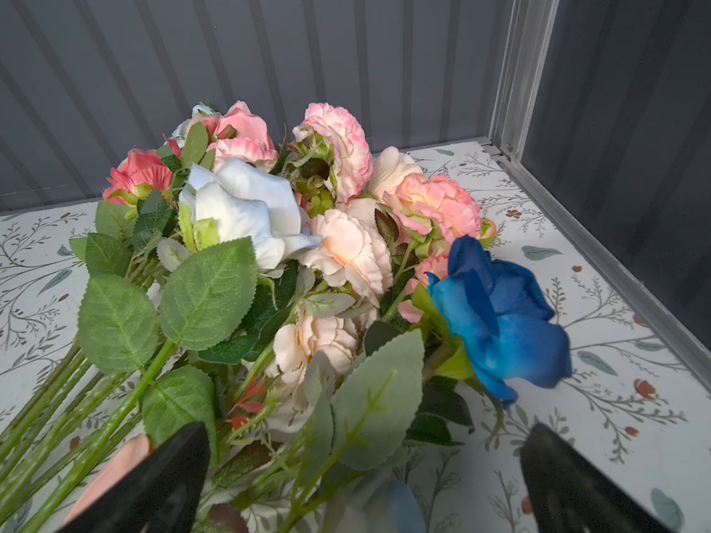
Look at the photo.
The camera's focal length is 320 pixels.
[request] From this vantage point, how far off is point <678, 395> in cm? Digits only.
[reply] 19.0
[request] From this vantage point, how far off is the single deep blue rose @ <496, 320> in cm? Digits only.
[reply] 12.9
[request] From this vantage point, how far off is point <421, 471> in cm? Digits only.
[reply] 17.9
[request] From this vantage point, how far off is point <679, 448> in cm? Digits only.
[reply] 17.2
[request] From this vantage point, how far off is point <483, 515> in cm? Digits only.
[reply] 16.3
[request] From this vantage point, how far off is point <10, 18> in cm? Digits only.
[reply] 32.9
